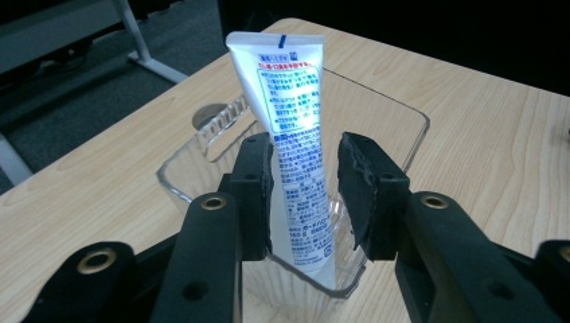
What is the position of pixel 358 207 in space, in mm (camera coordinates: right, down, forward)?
(23, 14, 91)

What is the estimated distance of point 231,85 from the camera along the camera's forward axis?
361mm

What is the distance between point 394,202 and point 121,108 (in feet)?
5.015

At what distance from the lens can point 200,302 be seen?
48mm

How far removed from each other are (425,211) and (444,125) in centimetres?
27.3

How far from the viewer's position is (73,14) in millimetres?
1238

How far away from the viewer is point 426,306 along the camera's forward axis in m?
0.065

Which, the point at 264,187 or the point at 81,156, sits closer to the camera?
the point at 264,187

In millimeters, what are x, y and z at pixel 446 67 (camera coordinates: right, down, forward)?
(206, -120, 370)

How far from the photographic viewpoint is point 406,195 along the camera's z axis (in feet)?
0.259

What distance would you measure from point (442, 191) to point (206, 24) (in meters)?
1.975

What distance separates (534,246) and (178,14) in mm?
2283

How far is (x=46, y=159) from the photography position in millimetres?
1165

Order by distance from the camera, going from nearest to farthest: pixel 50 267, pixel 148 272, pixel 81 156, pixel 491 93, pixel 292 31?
pixel 148 272 → pixel 50 267 → pixel 81 156 → pixel 491 93 → pixel 292 31

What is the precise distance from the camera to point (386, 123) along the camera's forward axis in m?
0.160

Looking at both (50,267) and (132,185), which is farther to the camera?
(132,185)

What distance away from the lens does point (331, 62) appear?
385mm
